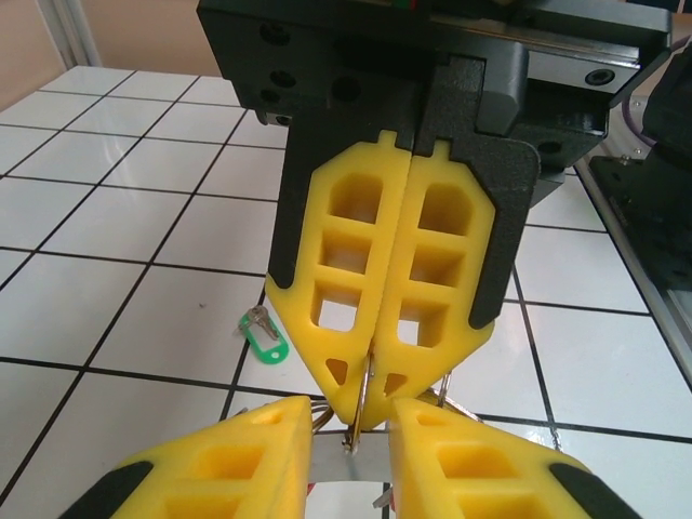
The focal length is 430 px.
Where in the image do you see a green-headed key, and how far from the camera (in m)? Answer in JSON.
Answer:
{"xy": [263, 335], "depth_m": 0.301}

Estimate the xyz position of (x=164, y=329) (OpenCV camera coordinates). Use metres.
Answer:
(-0.128, 0.048, 0.303)

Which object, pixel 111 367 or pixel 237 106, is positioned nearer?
pixel 111 367

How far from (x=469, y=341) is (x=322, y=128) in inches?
2.17

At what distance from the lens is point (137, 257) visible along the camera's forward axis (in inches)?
13.95

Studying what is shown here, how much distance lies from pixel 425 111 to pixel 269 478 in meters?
0.072

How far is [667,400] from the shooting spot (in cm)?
27.6

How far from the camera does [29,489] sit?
0.226m

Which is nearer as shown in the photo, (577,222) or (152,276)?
(152,276)

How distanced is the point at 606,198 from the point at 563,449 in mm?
295

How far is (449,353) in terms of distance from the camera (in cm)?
9.3

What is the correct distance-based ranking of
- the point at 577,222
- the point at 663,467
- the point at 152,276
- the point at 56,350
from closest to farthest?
the point at 663,467
the point at 56,350
the point at 152,276
the point at 577,222

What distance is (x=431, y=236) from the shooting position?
3.54 inches

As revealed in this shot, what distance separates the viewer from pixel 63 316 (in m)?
0.308

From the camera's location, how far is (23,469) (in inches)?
9.15

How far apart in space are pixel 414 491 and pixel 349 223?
0.167 feet

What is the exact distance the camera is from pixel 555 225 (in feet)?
1.328

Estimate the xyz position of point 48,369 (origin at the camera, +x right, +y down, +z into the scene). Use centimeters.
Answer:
(-19.3, 7.0, 27.7)
